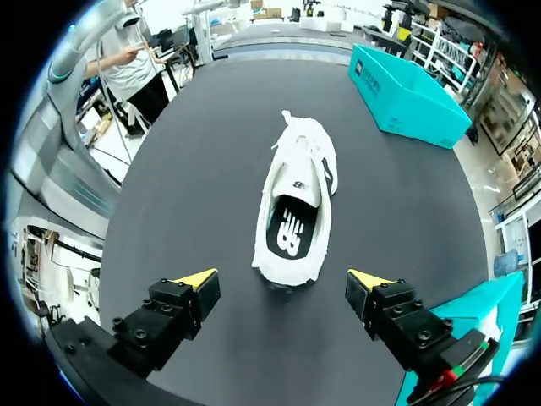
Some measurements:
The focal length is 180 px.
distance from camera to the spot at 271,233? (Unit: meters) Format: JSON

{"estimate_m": 0.222}

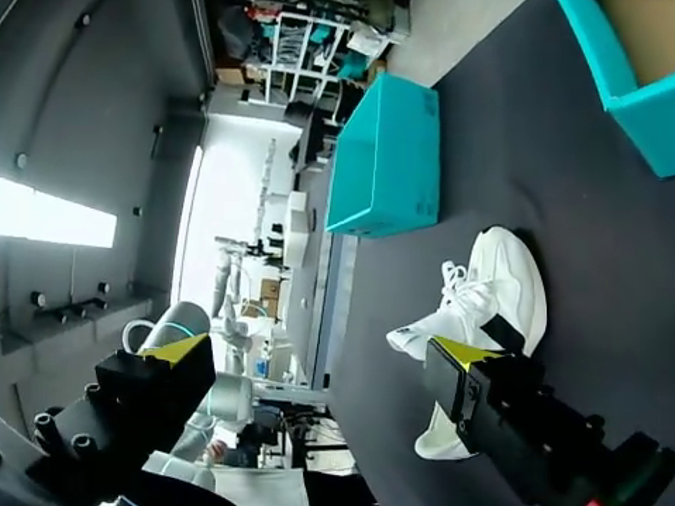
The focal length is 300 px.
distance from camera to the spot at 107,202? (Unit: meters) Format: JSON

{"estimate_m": 3.063}

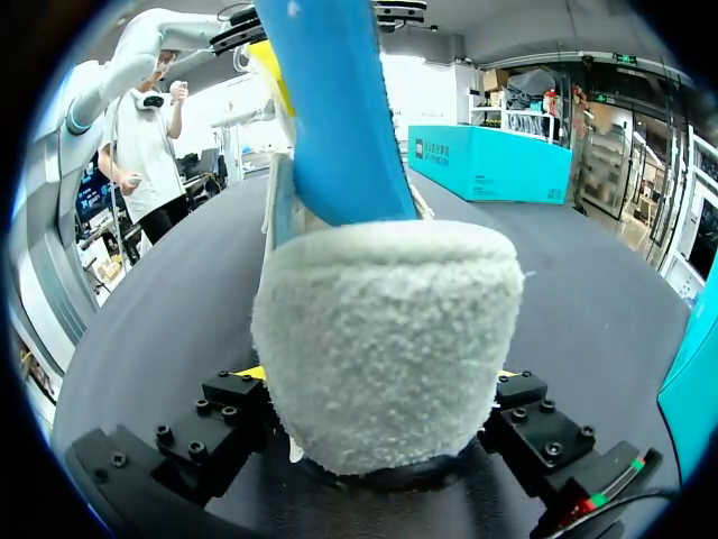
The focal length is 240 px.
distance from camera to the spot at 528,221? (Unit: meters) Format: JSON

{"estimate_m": 0.322}

